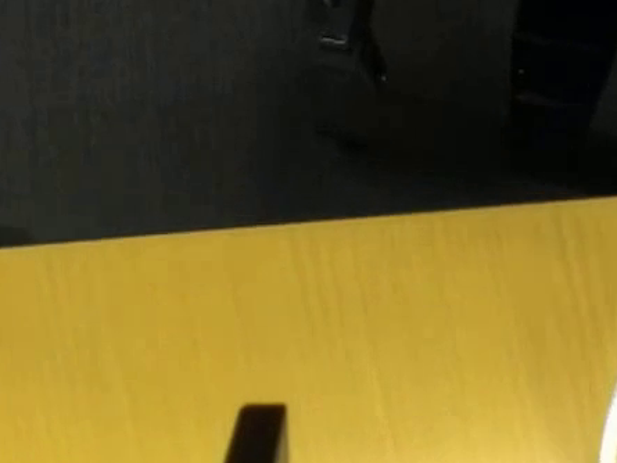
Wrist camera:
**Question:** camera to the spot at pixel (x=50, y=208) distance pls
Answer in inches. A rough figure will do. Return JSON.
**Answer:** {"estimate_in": 62}

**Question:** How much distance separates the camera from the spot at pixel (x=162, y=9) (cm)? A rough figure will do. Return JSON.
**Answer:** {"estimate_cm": 154}

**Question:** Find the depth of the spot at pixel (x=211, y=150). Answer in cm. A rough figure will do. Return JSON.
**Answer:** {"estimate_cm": 151}

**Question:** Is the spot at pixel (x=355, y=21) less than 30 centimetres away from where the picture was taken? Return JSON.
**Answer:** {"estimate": false}

